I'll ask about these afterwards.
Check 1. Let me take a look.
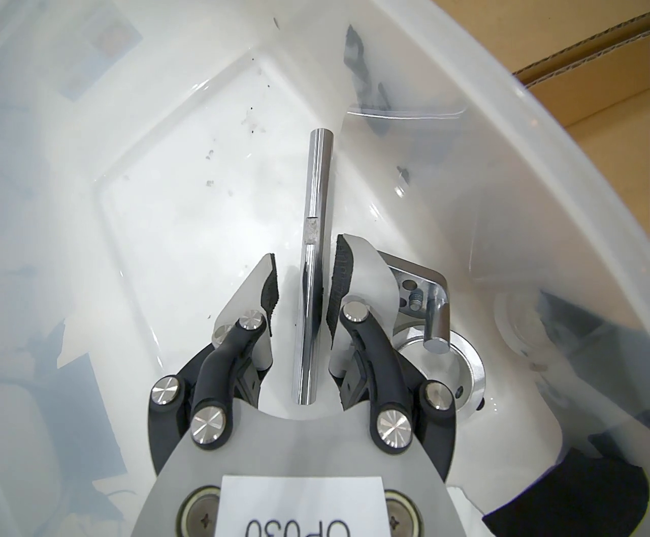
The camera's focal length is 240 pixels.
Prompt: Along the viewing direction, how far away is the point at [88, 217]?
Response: 19 cm.

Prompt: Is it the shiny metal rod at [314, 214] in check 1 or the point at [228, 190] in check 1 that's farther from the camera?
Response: The point at [228, 190] in check 1.

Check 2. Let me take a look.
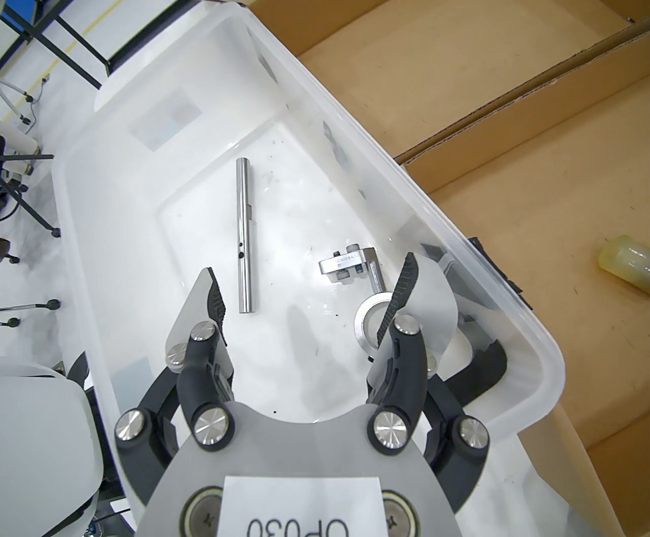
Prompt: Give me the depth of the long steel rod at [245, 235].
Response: 23 cm.

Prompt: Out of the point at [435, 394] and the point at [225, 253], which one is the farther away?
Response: The point at [225, 253].

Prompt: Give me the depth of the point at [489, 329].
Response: 11 cm.

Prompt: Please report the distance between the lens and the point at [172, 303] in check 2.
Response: 24 cm.

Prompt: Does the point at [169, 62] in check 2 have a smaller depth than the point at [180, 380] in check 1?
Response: No.

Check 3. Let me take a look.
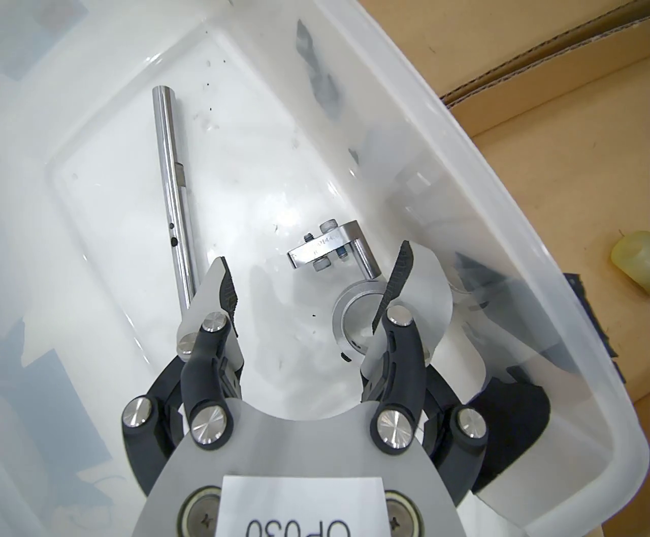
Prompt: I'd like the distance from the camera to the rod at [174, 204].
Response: 16 cm.

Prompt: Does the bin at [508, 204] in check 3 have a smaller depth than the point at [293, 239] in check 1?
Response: Yes.

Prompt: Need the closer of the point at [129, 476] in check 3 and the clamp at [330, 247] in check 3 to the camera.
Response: The clamp at [330, 247] in check 3.

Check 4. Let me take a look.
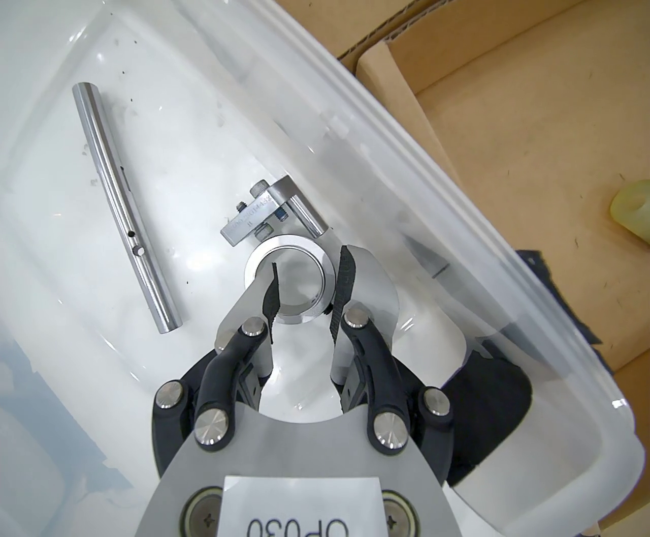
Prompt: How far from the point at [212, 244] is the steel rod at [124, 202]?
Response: 6 cm.

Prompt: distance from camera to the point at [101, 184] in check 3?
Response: 17 cm.

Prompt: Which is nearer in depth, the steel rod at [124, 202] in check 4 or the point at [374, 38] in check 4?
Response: The point at [374, 38] in check 4.

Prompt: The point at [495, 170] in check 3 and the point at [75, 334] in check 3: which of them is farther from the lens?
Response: The point at [75, 334] in check 3.

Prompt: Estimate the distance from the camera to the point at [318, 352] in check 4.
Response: 15 cm.

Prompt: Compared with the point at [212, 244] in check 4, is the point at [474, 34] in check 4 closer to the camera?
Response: Yes.

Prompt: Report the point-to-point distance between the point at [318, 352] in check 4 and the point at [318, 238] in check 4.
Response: 7 cm.

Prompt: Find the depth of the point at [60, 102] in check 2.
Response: 185 cm.

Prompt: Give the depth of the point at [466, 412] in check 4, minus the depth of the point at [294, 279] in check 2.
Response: -14 cm.

